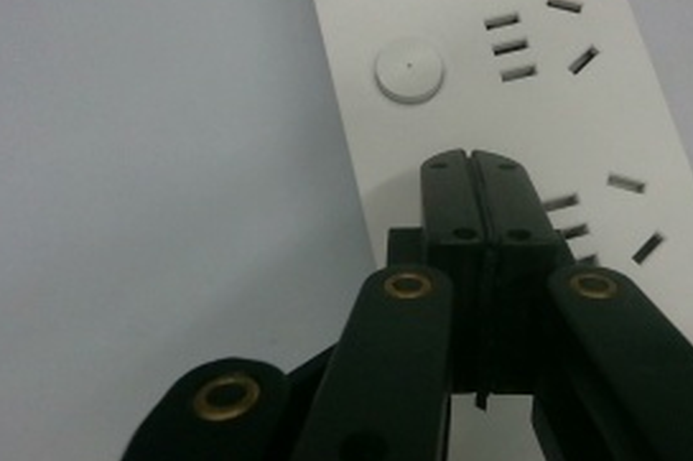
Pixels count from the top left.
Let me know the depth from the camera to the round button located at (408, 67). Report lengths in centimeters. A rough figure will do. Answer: 12 cm
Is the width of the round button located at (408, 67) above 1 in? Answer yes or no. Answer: No
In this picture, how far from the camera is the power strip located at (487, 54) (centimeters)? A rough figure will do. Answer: 12 cm
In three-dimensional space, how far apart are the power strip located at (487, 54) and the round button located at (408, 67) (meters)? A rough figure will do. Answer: 0.02 m
